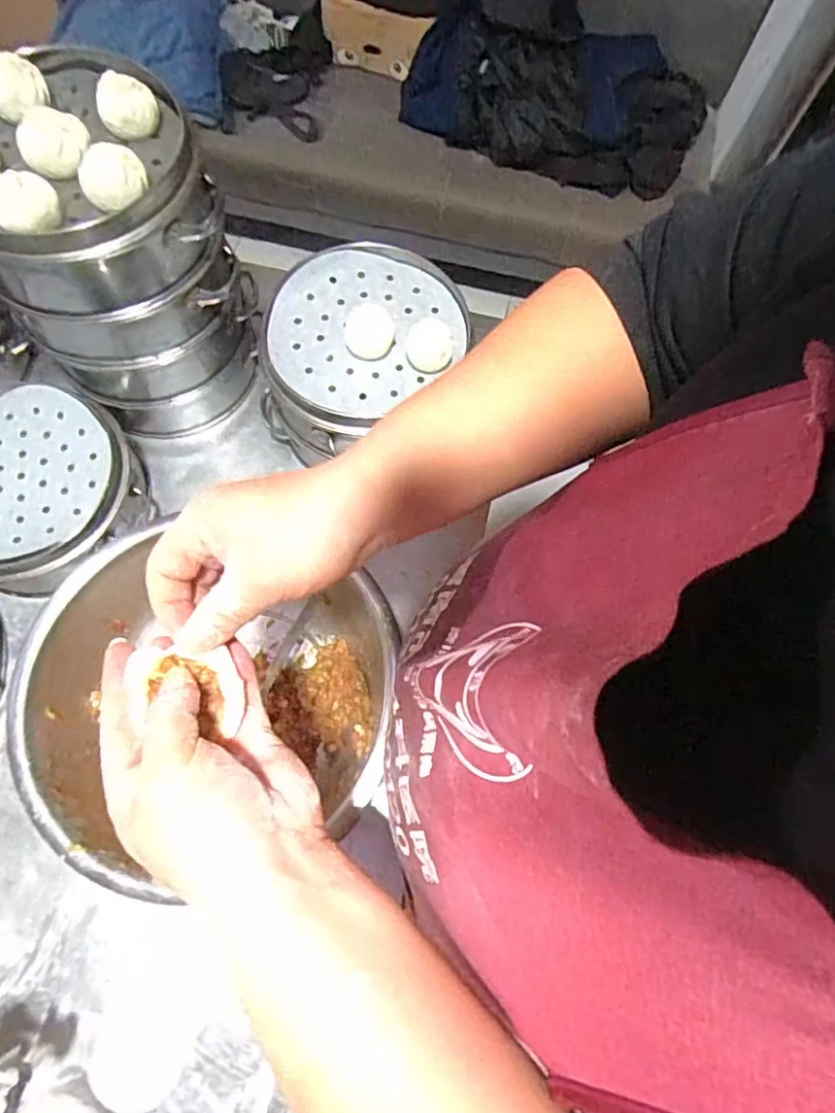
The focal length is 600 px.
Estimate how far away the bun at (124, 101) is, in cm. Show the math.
Edge pixels: (126, 74), (126, 140)
Actual span ≈ 4.9 cm
Span in pixels = 140 - 74 = 66 px
Depth = focal length * actual span / span in pixels = 600 * 4.9 / 66 = 44.5 cm
